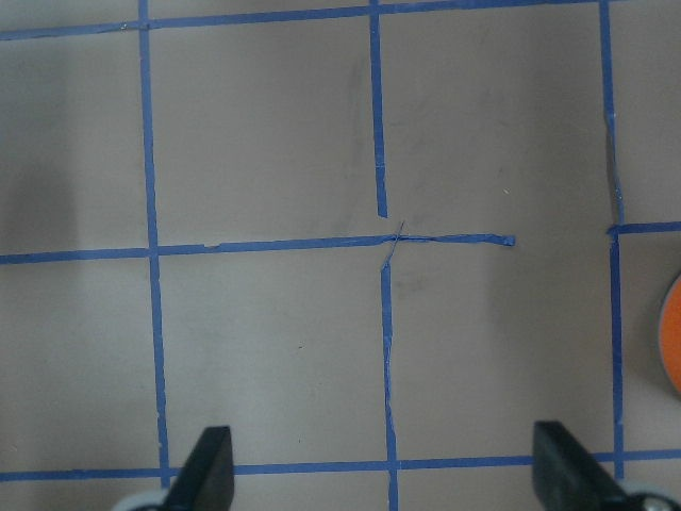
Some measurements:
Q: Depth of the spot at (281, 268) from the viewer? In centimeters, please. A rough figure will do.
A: About 52 centimeters
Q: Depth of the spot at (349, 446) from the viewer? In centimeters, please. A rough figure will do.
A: About 52 centimeters
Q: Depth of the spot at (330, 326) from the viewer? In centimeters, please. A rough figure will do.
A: About 52 centimeters
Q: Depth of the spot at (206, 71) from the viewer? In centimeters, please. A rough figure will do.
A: About 51 centimeters
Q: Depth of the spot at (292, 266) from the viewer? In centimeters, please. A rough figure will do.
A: About 52 centimeters
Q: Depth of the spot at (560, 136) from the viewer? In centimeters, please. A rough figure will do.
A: About 51 centimeters
